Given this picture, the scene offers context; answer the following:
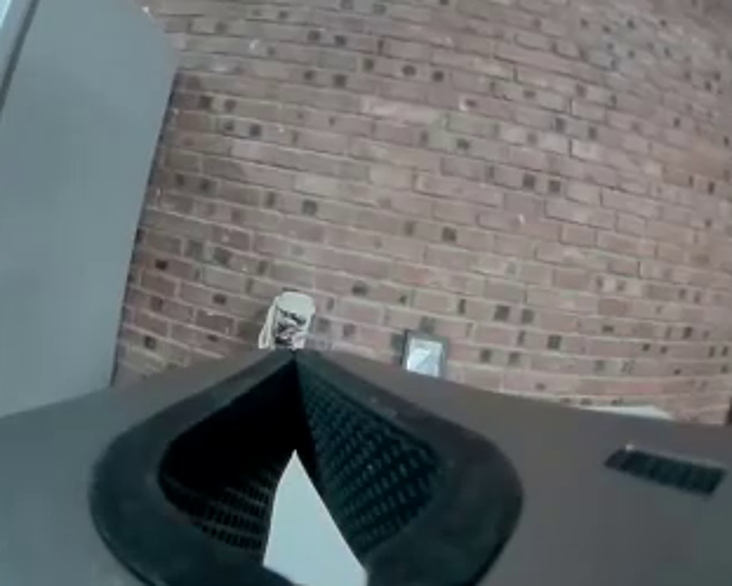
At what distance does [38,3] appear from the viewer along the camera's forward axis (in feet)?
0.80

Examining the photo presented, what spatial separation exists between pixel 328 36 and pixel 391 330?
0.79 meters

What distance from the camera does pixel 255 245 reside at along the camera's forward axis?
86.6 cm

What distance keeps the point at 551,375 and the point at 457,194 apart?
565 millimetres

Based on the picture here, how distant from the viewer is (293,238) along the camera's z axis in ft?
2.86

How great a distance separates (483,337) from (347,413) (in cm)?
92.2

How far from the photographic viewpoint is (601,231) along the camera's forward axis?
93.9 centimetres

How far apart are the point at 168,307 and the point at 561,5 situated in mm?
1442

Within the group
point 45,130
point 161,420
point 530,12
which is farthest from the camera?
point 530,12

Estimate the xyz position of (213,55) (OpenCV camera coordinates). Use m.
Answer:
(-0.402, -0.633, 0.749)

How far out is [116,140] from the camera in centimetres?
56.2

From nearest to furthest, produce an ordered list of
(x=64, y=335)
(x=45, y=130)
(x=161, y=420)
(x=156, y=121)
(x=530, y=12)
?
(x=161, y=420), (x=45, y=130), (x=64, y=335), (x=156, y=121), (x=530, y=12)

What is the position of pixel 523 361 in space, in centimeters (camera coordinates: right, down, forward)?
(41.9, 19.3, 98.4)

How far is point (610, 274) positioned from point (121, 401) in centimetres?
116.0

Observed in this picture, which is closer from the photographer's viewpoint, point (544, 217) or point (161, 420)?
point (161, 420)

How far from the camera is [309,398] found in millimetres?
110

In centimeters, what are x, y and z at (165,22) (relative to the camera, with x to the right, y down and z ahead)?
(-56.3, -76.3, 70.9)

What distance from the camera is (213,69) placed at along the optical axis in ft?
2.49

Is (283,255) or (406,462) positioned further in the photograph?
(283,255)

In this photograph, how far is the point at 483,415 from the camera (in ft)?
0.28

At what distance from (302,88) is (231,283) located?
21.54 inches

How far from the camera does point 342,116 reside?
0.82 meters

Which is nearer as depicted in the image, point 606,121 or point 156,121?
point 156,121
